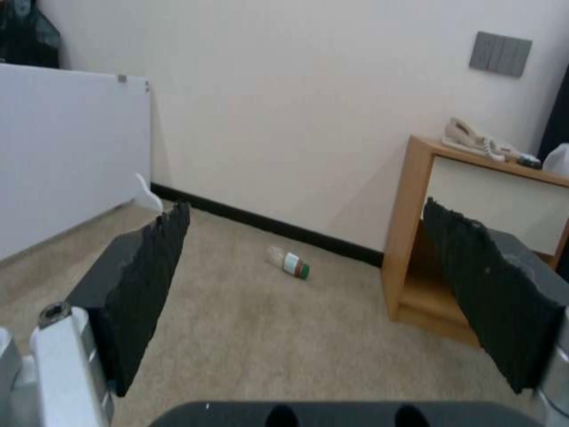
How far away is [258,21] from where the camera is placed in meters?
1.101

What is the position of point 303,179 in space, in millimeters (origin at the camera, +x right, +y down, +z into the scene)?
(74, -104, 1222)

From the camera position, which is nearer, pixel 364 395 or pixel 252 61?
pixel 364 395

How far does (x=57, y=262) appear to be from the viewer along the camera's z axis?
85.6 cm

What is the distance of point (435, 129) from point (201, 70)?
37.13 inches

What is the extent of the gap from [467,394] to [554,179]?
487 mm

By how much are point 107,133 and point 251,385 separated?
888mm

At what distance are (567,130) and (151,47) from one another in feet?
5.053

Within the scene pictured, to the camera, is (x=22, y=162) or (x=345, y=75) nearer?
(x=22, y=162)

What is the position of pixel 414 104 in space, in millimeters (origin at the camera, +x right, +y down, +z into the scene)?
(476, -299, 1064)

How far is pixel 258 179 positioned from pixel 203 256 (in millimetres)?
364

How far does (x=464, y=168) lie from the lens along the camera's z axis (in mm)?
791

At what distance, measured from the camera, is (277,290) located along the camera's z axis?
0.964 m

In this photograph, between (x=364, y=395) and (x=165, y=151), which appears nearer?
(x=364, y=395)

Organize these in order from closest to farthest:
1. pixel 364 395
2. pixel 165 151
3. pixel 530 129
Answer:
pixel 364 395 < pixel 530 129 < pixel 165 151

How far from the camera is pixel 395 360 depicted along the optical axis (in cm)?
80.8

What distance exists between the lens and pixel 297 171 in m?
1.218

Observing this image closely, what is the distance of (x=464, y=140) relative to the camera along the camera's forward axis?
2.968 ft

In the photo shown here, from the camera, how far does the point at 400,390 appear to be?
2.373 feet

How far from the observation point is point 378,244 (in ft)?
4.020

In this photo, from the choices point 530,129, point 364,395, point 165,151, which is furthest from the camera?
point 165,151

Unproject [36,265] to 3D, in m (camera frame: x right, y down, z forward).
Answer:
(-0.725, 0.117, 0.825)

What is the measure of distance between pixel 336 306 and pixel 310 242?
1.152ft
